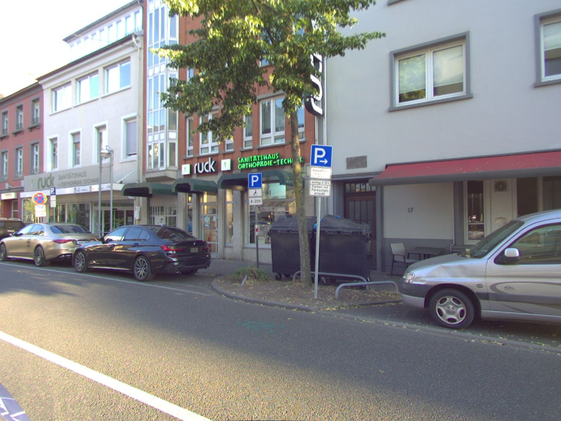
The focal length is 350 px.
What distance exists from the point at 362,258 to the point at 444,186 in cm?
334

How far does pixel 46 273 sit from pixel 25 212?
1616 centimetres

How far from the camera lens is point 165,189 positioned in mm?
14028

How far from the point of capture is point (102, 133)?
1826 cm

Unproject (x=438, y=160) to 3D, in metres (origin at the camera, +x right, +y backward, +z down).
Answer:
(4.13, -9.36, -1.27)

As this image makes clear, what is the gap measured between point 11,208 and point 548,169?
1175 inches

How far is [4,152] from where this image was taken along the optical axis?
23.9 m

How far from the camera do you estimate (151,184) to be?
13.6m

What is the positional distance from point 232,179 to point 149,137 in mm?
5933

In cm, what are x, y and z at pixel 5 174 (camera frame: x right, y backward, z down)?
(-1971, -2431, -249)

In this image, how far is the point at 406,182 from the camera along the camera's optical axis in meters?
8.00

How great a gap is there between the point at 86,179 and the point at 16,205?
16.4m

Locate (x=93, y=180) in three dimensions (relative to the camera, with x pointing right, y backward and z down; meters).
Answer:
(-8.68, -15.89, -1.34)

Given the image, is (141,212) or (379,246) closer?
(379,246)

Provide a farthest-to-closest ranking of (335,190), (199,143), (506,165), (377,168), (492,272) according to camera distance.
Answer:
(199,143) > (377,168) > (506,165) > (335,190) > (492,272)

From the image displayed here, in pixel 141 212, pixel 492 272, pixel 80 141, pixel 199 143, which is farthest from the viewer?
pixel 80 141

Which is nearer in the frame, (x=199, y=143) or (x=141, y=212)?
(x=199, y=143)

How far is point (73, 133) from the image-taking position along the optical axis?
19.1 m

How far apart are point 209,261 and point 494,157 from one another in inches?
296

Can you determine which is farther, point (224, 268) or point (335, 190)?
point (224, 268)

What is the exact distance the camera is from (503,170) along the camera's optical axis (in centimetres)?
707

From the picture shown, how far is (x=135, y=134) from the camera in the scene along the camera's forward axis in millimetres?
16590

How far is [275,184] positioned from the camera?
12.2 m
